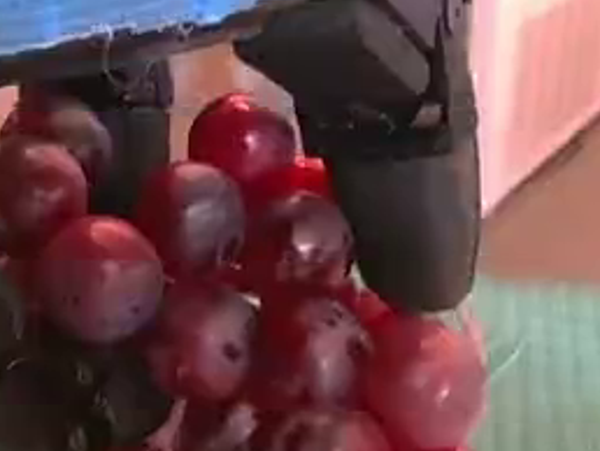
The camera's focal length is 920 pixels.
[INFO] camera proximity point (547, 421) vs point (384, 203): point (384, 203)
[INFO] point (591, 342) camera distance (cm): 33
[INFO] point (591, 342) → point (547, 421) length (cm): 5
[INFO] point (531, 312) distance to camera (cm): 34
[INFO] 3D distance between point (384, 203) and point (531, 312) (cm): 22
